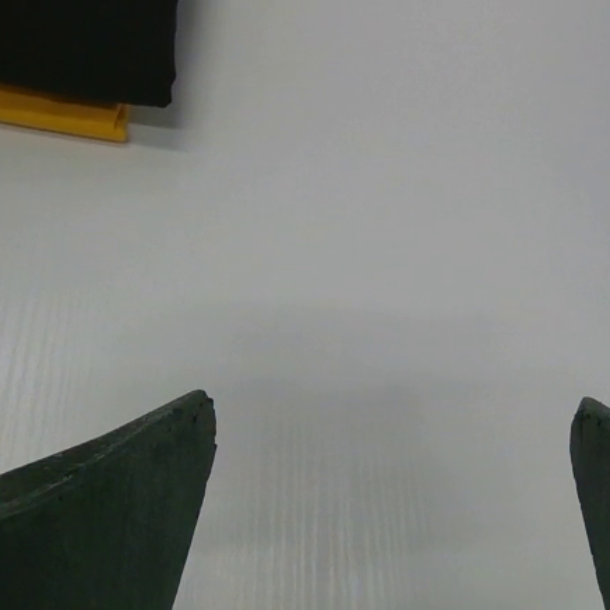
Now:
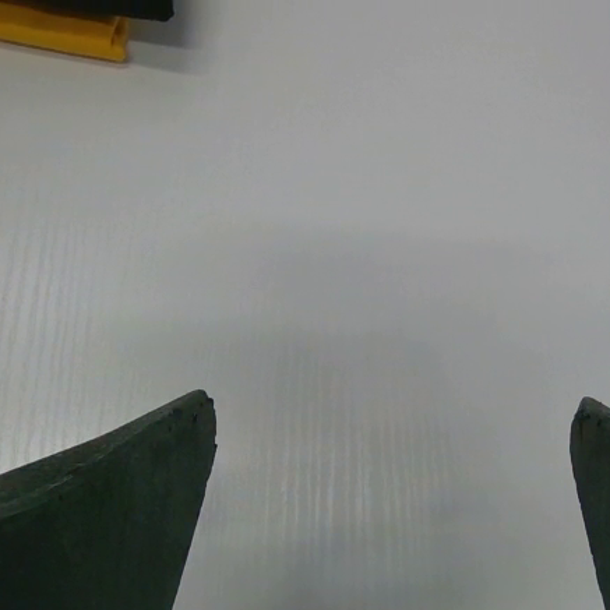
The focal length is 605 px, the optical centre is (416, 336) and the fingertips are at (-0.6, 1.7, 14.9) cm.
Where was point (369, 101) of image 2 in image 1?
[344, 176]
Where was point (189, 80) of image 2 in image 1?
[181, 158]
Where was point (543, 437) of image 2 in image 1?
[507, 473]
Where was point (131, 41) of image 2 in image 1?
[131, 124]
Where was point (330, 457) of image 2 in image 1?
[313, 491]
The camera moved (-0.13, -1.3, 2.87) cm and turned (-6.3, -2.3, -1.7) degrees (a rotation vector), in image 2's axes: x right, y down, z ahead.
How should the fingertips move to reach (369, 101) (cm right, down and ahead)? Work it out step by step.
Match in image 1: (344, 176)
Lens distortion: small
With the camera's turn undone = (344, 176) rotated by (6.3, 2.3, 1.7) degrees = (372, 101)
Disparity in x = 372 - 369 = 3 px, too small to triangulate
Depth ≈ 31.7 cm
Right of the camera = (x - centre x) · depth / focal length = (369 - 416) · 31.7 / 605 = -2.5 cm
Down from the camera = (y - centre y) · depth / focal length = (101 - 336) · 31.7 / 605 = -12.3 cm
From the fingertips = (right, down, depth) - fingertips = (-2.5, -12.3, 31.7) - (-0.6, 1.7, 14.9) = (-1.9, -14.0, 16.8) cm
Is that point where the fingertips would close? no
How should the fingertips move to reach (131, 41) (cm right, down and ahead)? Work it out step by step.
Match in image 1: (131, 124)
Lens distortion: small
With the camera's turn undone = (131, 124) rotated by (6.3, 2.3, 1.7) degrees = (155, 42)
Disparity in x = 155 - 131 = 24 px
Pixels from centre = 155 - 416 = -261 px
Depth = (focal length · move right - pixels from centre · move ahead) / disparity = (605 · (-0.13) - (-261) · 2.87) / 24 = (-78.65 - (-749.07)) / 24 = 670.42 / 24 = 27.9 cm
Right of the camera ≈ -13.3 cm
Down from the camera ≈ -13.8 cm
From the fingertips = (right, down, depth) - fingertips = (-13.3, -13.8, 27.9) - (-0.6, 1.7, 14.9) = (-12.7, -15.5, 13.0) cm
Is that point where the fingertips would close? no
